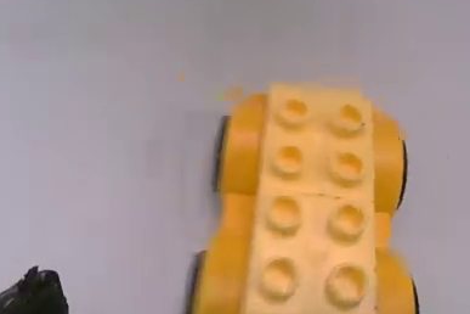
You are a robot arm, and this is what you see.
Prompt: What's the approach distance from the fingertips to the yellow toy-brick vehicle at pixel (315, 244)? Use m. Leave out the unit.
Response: 0.021

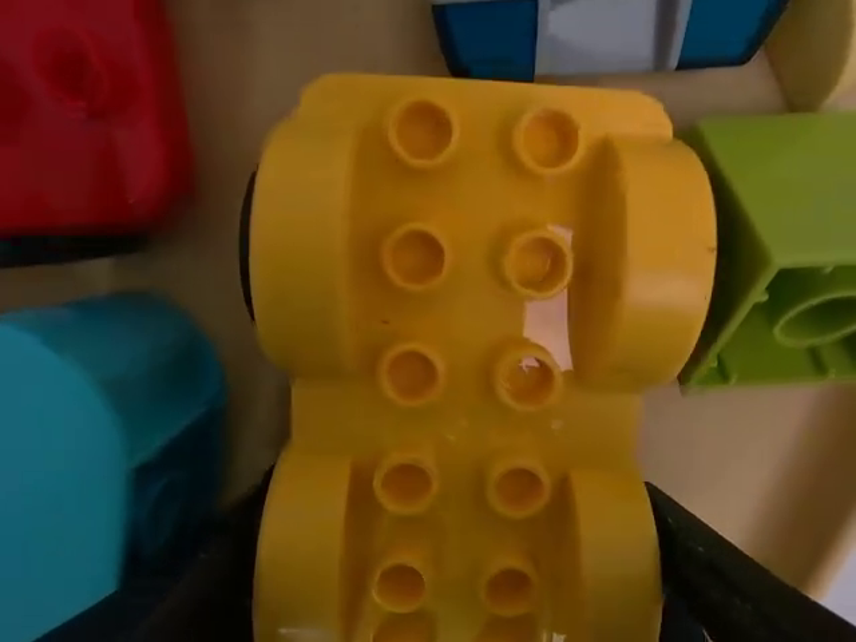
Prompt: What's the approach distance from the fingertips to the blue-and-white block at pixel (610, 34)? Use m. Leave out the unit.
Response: 0.016

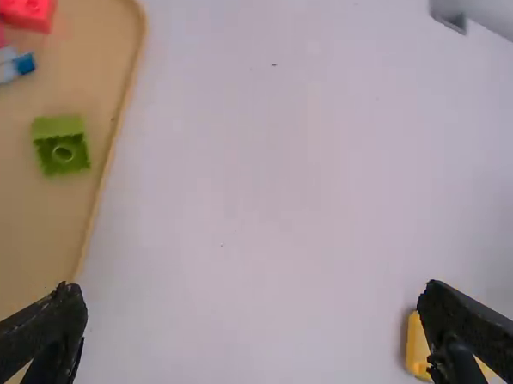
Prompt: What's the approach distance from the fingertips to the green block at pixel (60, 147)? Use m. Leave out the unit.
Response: 0.139

